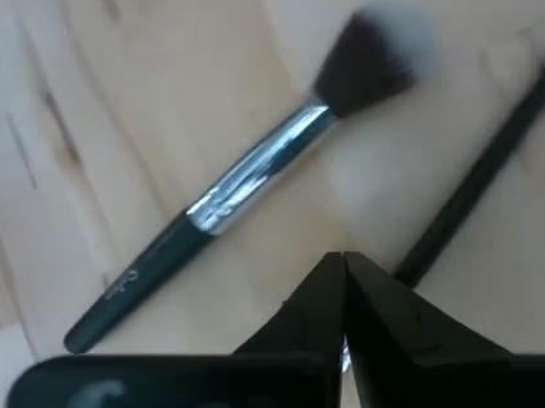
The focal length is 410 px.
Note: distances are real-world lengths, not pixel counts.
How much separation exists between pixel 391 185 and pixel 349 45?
34mm

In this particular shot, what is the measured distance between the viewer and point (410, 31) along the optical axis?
88 mm

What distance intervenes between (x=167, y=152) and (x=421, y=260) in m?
0.072

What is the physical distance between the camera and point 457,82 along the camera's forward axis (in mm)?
86

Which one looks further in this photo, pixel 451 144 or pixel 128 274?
pixel 128 274

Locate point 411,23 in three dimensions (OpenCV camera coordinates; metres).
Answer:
(0.031, -0.040, 0.088)

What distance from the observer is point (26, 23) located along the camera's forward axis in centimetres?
12.8

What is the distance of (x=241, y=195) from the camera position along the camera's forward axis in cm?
10.4

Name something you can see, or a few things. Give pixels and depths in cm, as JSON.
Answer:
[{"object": "thin dark brush handle", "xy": [527, 106], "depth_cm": 8.1}, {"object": "fluffy brush", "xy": [252, 184], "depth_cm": 10.3}]

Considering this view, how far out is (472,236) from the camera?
8.8 cm

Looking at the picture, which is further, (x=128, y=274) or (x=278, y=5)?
(x=128, y=274)

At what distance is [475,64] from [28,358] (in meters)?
0.159

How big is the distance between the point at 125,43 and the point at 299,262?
76 millimetres

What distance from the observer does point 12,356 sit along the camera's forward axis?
14.7 cm

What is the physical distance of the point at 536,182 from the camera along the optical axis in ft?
0.270

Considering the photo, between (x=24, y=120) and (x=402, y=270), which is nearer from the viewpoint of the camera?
(x=402, y=270)

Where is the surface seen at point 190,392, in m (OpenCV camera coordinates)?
(-0.007, 0.016, 0.036)

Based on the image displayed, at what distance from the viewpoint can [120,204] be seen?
0.403 ft
